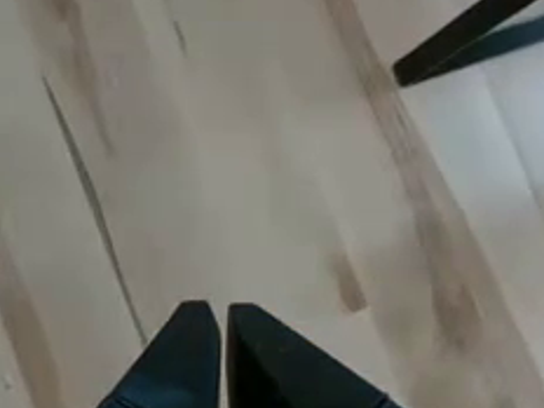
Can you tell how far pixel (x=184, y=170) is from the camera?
About 28.8 cm

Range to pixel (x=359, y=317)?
About 30.2 cm

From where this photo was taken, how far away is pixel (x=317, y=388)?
About 7.9 cm

